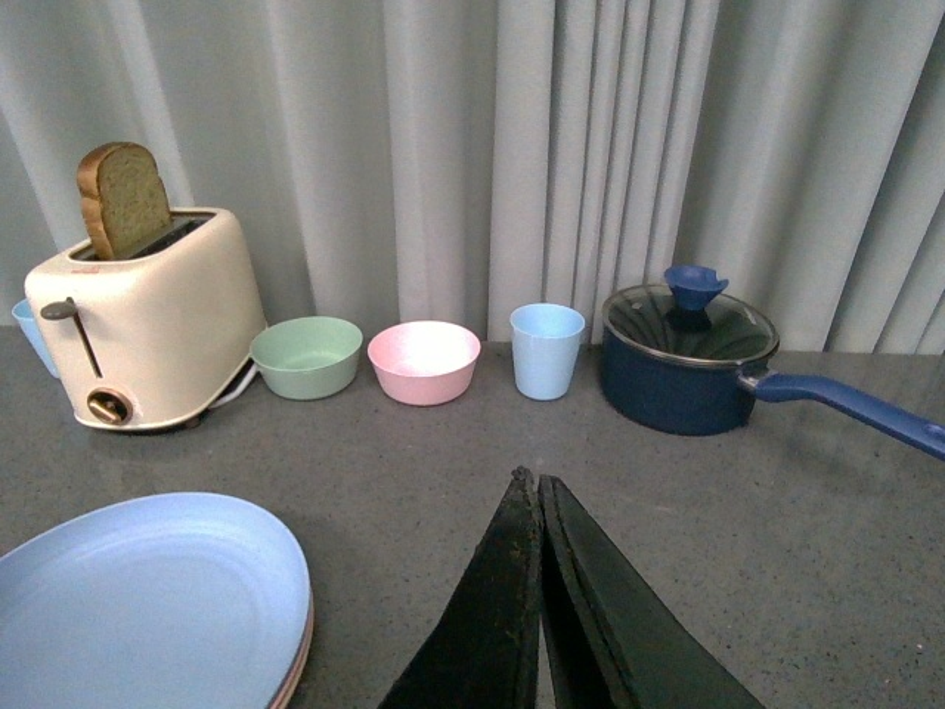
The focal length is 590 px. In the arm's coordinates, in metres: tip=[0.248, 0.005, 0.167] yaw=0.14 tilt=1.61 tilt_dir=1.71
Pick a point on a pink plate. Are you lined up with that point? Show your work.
Pink plate: at (299, 650)
Going straight down, the gripper lands: below the picture
Offset right in the picture: about -0.111 m
Offset up in the picture: about 0.134 m
Picture right, in the arm's axes = (cos(yaw), sin(yaw)) = (cos(0.14), sin(0.14)) = (0.990, 0.140)
Picture up, in the arm's axes = (-sin(yaw), cos(yaw)) = (-0.140, 0.990)
Move = offset right * picture right + offset up * picture up = -0.111 * (0.990, 0.140) + 0.134 * (-0.140, 0.990) = (-0.129, 0.117) m
Target = tip + move = (0.248, 0.005) + (-0.129, 0.117) = (0.119, 0.122) m
Distance to move = sqrt((-0.129)^2 + 0.117^2) = 0.174 m
Lined up (within 0.02 m)? 0.174 >= 0.02, so no
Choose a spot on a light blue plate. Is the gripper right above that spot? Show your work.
Light blue plate: at (141, 598)
Going straight down, the gripper lands: below the picture
Offset right in the picture: about -0.232 m
Offset up in the picture: about 0.185 m
Picture right, in the arm's axes = (cos(yaw), sin(yaw)) = (cos(0.14), sin(0.14)) = (0.990, 0.140)
Picture up, in the arm's axes = (-sin(yaw), cos(yaw)) = (-0.140, 0.990)
Move = offset right * picture right + offset up * picture up = -0.232 * (0.990, 0.140) + 0.185 * (-0.140, 0.990) = (-0.256, 0.151) m
Target = tip + move = (0.248, 0.005) + (-0.256, 0.151) = (-0.008, 0.156) m
Distance to move = sqrt((-0.256)^2 + 0.151^2) = 0.297 m
Lined up (within 0.02 m)? 0.297 >= 0.02, so no
